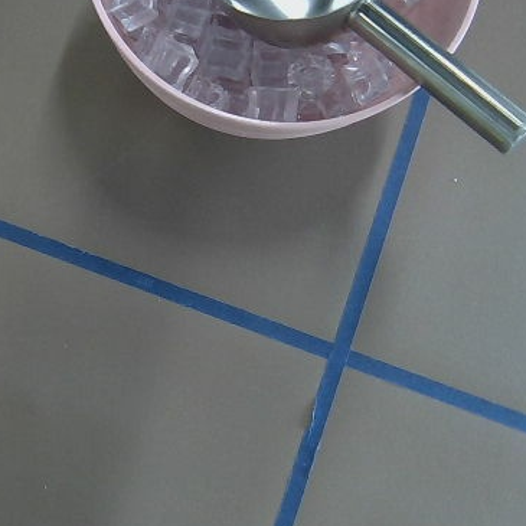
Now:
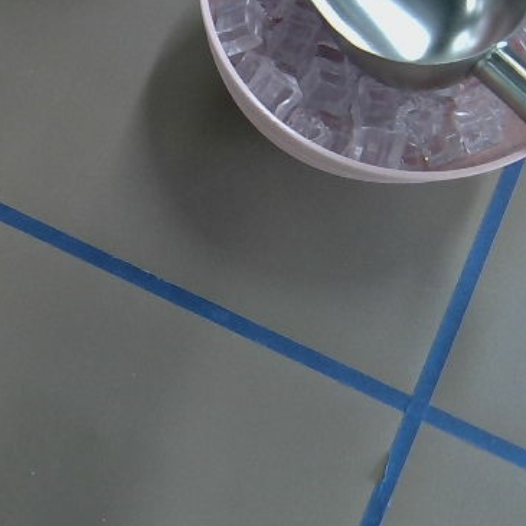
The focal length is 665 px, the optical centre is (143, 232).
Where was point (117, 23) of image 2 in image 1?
[27, 11]
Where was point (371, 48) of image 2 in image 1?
[253, 10]
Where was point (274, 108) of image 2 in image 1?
[173, 78]
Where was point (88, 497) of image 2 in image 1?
[30, 467]
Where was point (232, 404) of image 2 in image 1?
[163, 365]
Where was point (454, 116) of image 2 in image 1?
[344, 70]
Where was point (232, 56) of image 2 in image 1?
[133, 31]
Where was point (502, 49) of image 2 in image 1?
[371, 0]
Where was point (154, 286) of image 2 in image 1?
[80, 259]
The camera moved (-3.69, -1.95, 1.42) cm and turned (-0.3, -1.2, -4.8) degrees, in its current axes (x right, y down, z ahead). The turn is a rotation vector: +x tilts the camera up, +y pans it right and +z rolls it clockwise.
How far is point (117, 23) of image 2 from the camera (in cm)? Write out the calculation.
In image 1: (27, 11)
Lens distortion: small
With the camera's turn undone = (27, 11) rotated by (0.3, 1.2, 4.8) degrees = (60, -1)
Parallax in x = 60 - 117 = -57 px
Pixels from centre = 60 - 143 = -83 px
Depth = (focal length * move right - pixels from centre * move ahead) / parallax = (665 * (-3.69) - (-83) * 1.42) / (-57) = (-2453.85 - (-117.86)) / (-57) = -2335.99 / (-57) = 41.0 cm
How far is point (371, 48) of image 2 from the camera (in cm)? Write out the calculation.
In image 1: (253, 10)
Lens distortion: small
With the camera's turn undone = (253, 10) rotated by (0.3, 1.2, 4.8) degrees = (286, 16)
Parallax in x = 286 - 371 = -85 px
Pixels from centre = 286 - 143 = 143 px
Depth = (focal length * move right - pixels from centre * move ahead) / parallax = (665 * (-3.69) - 143 * 1.42) / (-85) = (-2453.85 - 203.06) / (-85) = -2656.91 / (-85) = 31.3 cm
